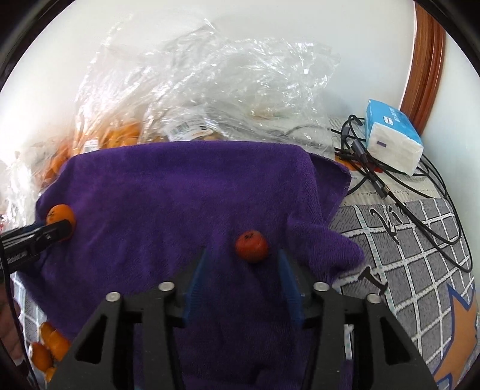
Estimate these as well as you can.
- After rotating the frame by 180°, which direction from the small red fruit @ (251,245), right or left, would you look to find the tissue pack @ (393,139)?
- left
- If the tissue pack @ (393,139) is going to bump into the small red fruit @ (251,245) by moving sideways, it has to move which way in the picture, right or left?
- left
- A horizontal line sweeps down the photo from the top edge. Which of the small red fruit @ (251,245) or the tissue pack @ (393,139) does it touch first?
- the tissue pack
